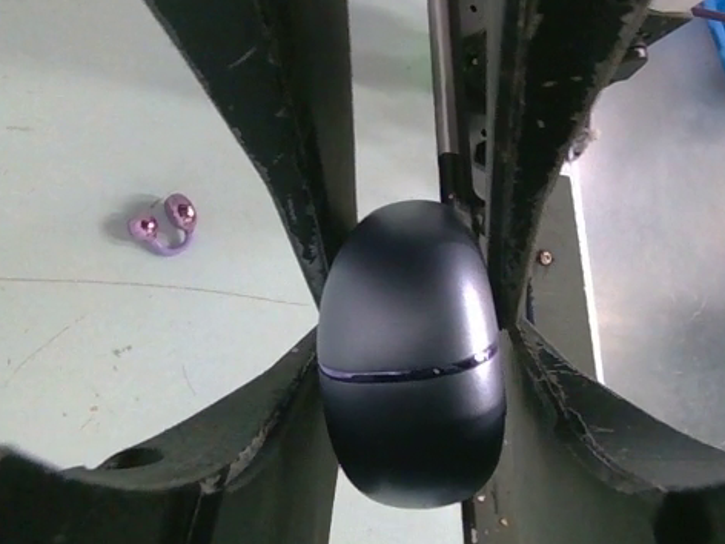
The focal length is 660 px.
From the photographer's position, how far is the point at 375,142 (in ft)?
1.32

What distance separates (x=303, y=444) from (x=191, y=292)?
0.24 m

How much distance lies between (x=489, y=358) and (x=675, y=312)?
1.609 feet

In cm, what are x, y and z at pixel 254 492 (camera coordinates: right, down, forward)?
(-1.1, 2.3, 7.1)

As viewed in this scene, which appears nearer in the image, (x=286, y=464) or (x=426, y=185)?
(x=286, y=464)

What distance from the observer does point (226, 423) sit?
0.09 meters

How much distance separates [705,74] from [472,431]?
0.71m

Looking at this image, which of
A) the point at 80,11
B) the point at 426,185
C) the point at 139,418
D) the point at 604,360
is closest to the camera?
the point at 139,418

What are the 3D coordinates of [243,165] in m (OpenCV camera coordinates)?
(-0.061, -0.056, 0.352)

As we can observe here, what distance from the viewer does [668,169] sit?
0.57 metres

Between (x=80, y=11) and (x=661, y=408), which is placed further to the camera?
(x=661, y=408)

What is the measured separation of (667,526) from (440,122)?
1.348 feet

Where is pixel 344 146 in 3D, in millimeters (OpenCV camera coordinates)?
(-3, -22, 115)

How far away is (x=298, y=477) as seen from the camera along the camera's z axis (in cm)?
9.3

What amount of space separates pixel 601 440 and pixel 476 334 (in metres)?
0.02

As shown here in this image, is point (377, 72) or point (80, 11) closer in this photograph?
point (80, 11)

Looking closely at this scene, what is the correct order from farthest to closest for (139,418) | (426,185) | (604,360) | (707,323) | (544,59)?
1. (707,323)
2. (604,360)
3. (426,185)
4. (139,418)
5. (544,59)

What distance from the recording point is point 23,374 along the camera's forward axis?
0.912ft

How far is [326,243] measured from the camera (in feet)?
0.37

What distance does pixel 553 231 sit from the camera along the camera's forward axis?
464 mm

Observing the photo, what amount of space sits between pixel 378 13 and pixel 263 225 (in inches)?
7.05

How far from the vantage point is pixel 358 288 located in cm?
9.5

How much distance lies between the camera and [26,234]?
290 mm
